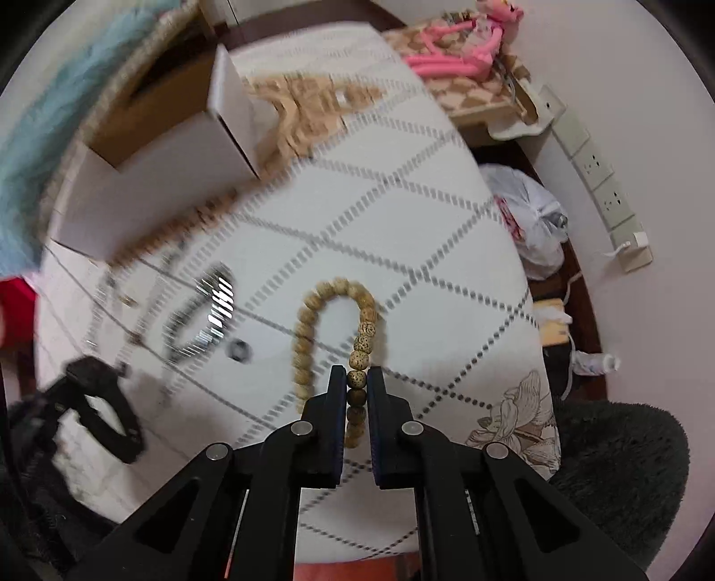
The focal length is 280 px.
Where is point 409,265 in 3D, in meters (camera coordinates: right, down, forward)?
(0.032, -0.022, 0.159)

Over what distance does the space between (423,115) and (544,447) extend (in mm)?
260

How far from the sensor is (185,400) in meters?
0.154

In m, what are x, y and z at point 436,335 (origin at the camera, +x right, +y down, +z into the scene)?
(0.045, 0.018, 0.150)

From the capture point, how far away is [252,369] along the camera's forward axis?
15.4 cm

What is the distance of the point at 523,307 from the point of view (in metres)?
0.148

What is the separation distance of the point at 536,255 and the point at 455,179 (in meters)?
0.424

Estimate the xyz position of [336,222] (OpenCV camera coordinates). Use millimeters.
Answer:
(-12, -51, 168)

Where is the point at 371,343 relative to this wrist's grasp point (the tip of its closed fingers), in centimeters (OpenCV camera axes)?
(0.7, -1.7, 0.8)

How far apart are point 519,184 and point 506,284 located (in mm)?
492

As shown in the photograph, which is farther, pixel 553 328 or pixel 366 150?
pixel 553 328

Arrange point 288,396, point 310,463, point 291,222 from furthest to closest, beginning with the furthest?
point 291,222, point 288,396, point 310,463

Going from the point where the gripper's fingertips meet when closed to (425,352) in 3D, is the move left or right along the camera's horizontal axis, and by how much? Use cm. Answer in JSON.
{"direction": "right", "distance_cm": 3.8}

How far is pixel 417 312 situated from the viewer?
15.3 centimetres

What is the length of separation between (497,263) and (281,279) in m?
0.134

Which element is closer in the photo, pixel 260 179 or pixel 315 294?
pixel 315 294

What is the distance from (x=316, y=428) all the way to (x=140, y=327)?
18.2 centimetres

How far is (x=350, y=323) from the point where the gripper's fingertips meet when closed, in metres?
0.037

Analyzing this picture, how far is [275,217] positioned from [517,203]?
479mm

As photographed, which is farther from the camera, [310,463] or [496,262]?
[496,262]

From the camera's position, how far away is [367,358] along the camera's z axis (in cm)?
13.2

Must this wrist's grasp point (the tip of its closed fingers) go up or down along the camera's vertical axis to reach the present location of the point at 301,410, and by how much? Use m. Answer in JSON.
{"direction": "down", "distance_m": 0.025}

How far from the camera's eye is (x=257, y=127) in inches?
7.64

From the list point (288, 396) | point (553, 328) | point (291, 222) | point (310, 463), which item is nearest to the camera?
point (310, 463)

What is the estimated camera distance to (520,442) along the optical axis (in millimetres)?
131

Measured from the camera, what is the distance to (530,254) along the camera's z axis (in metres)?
0.462

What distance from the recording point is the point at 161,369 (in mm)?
159
